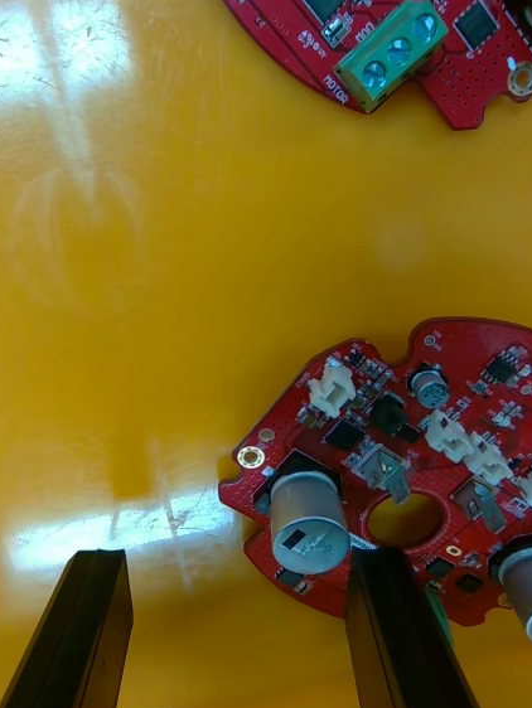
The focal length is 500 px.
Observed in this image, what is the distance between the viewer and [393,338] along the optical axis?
0.115m

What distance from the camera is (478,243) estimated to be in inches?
4.31

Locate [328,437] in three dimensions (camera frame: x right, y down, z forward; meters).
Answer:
(0.014, 0.018, 0.111)

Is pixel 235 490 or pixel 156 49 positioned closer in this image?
pixel 156 49

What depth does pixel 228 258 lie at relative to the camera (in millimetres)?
104

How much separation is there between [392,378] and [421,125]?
52 millimetres

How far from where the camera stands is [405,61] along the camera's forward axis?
7.9cm

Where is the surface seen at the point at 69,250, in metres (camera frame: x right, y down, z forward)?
(-0.040, -0.021, 0.099)

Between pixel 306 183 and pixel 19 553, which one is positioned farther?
pixel 19 553

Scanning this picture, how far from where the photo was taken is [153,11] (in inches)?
3.40

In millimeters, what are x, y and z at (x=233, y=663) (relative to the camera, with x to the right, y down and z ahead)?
(-9, 87, 142)

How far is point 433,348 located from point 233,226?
0.157 feet

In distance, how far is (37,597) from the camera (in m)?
0.128

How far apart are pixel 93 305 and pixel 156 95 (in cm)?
4.4

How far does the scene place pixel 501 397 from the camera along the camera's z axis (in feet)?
0.350

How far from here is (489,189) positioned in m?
0.106

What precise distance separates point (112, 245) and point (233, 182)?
28 millimetres

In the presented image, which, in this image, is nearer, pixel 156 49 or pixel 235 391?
pixel 156 49

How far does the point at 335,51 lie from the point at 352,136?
0.052 feet

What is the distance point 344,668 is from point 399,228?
4.91 inches

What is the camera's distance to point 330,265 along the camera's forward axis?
107 mm
